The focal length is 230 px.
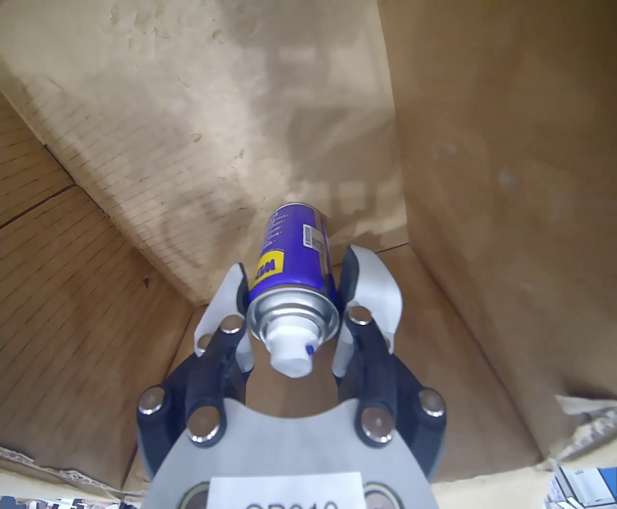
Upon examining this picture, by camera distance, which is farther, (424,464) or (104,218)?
(104,218)

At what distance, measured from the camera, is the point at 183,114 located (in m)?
0.139

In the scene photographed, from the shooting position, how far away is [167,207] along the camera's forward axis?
0.175 meters

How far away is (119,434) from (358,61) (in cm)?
27.2

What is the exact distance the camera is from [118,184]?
0.536ft

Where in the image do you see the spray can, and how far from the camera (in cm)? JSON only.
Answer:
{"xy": [294, 251], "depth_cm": 11.7}

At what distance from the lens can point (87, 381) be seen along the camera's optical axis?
0.454 ft

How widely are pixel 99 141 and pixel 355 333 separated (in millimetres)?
194

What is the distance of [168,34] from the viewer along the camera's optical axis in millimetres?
116

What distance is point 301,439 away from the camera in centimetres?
6.0

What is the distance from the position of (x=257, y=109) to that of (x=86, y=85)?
0.335ft

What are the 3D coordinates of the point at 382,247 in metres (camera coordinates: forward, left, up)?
(0.202, -0.068, 0.002)

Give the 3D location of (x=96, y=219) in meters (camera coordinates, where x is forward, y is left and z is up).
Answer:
(0.172, 0.157, 0.024)

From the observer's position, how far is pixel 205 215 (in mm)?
179

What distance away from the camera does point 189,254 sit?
20.0 centimetres

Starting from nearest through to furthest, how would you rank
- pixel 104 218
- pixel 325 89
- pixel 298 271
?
pixel 298 271, pixel 325 89, pixel 104 218

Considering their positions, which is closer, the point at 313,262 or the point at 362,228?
the point at 313,262

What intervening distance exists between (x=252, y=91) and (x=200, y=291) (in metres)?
0.175
